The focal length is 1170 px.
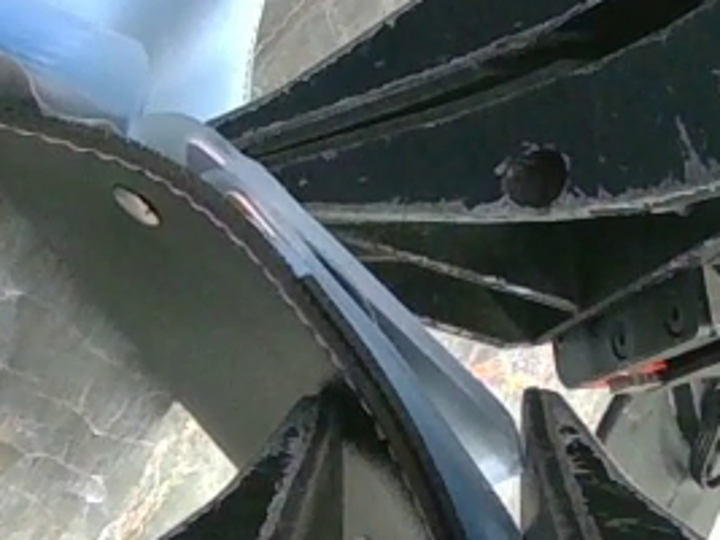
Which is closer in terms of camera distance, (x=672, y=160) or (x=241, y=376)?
(x=672, y=160)

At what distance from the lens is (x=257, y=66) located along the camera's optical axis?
9.03 inches

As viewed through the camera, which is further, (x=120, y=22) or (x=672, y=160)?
(x=120, y=22)

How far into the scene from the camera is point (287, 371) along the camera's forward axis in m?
0.146

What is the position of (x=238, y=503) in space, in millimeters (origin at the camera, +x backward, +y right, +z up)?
(-104, -11, -21)

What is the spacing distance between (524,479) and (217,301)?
0.049 metres

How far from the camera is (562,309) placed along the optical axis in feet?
0.625

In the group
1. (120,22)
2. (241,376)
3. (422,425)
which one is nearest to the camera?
(422,425)

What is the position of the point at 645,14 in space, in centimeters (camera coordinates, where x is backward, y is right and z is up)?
(-14.1, 3.5, 3.1)

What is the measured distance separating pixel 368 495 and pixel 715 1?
0.070 metres

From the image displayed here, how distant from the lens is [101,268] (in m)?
0.170

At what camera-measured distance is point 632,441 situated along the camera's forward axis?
40.1 cm

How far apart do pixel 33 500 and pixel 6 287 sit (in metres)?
0.038

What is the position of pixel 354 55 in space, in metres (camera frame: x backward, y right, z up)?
(-0.164, -0.001, 0.030)

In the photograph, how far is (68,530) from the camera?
20.7 cm

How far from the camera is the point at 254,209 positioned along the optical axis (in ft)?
0.445

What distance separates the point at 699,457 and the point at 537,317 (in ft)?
0.878

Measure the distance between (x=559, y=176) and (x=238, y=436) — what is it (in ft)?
0.227

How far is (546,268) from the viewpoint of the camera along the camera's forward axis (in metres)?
0.183

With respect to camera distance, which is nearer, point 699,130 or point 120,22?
point 699,130

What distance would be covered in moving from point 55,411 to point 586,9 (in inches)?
4.48

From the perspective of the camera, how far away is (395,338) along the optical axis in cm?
13.3

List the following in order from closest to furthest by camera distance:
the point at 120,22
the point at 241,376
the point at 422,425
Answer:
the point at 422,425 → the point at 241,376 → the point at 120,22
